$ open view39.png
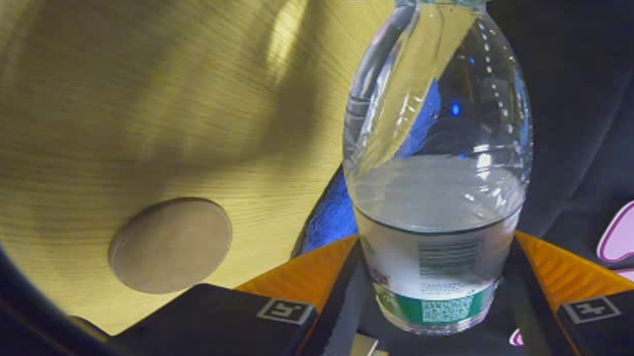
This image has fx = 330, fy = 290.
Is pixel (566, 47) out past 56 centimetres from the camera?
no
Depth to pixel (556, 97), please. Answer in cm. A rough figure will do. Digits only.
34
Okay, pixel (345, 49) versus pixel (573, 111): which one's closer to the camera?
pixel (345, 49)
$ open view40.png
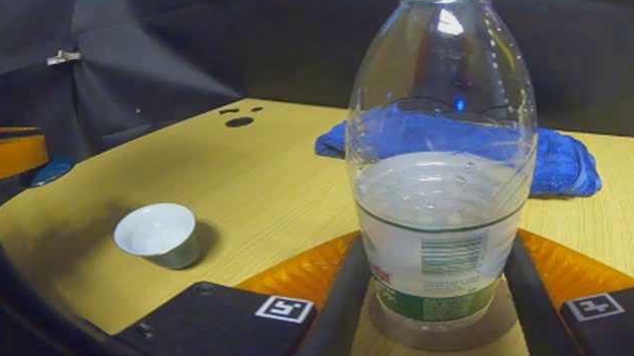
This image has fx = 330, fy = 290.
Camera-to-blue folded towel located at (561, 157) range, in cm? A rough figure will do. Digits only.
26
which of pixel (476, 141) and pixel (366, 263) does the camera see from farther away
pixel (366, 263)
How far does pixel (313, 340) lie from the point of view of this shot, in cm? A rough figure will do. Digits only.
8
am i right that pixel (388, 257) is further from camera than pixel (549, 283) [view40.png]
yes
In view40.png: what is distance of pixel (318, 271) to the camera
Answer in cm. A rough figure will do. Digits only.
12
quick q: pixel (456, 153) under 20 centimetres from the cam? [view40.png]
yes
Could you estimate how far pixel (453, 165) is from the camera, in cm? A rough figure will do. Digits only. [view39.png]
9
